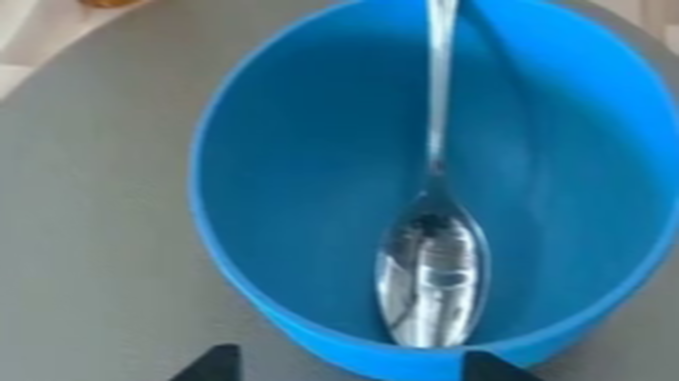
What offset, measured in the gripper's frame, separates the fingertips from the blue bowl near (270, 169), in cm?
left by 2.0 centimetres, up by 0.1 centimetres, forward by 14.9 centimetres
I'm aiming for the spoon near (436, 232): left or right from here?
right
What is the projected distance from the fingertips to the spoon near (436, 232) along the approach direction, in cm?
approx. 13.4 centimetres
